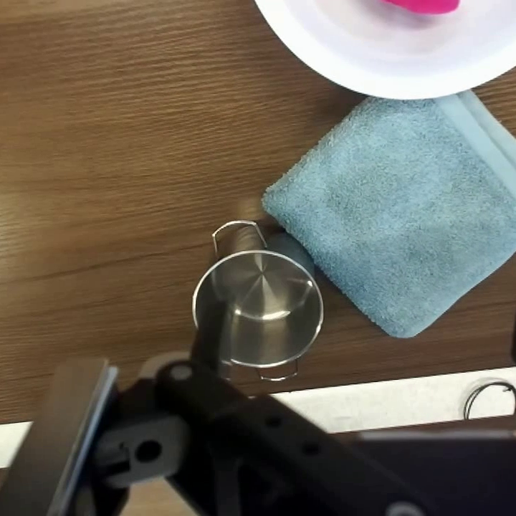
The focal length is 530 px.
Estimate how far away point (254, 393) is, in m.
0.52
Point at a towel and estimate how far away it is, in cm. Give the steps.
Location: (418, 196)
Opposite edges: (332, 281), (501, 125)
Apparent size = √((501 - 332)² + (281 - 125)²) = 230 px
Actual size ≈ 17.3 cm
Depth = focal length · actual size / apparent size = 530 · 17.3 / 230 = 39.9 cm
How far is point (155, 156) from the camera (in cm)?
42.1
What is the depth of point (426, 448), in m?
0.10
